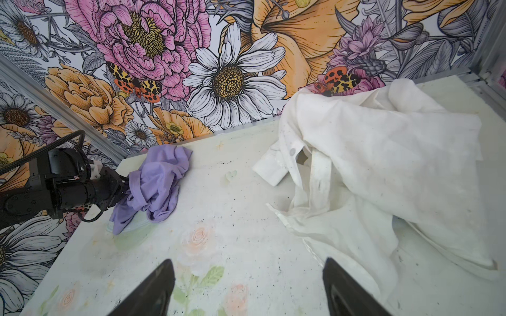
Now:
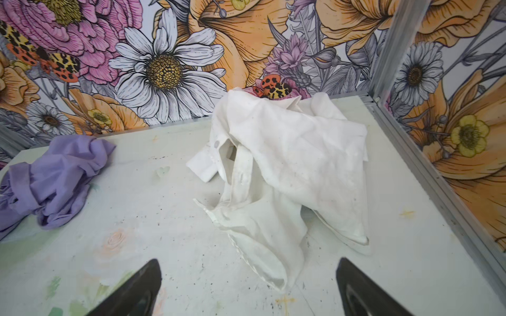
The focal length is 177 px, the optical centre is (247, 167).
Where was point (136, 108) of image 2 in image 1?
[203, 118]
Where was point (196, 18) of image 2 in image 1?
[259, 26]
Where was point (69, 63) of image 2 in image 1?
[154, 87]
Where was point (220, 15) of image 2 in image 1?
[282, 17]
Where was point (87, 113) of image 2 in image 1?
[166, 126]
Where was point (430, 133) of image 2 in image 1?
out of view
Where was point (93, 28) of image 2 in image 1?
[172, 54]
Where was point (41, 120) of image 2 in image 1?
[134, 135]
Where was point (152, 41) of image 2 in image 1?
[218, 56]
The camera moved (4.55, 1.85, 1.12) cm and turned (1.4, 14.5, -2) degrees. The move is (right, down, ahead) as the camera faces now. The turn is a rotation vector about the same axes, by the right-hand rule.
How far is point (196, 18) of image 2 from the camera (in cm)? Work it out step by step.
Match in image 1: (259, 26)
Lens distortion: small, but non-square pixels can throw off triangulation
Depth by eye ≈ 38.7 cm
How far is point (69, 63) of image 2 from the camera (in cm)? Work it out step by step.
Match in image 1: (154, 87)
Lens distortion: small, but non-square pixels can throw off triangulation
Depth by eye ≈ 45.5 cm
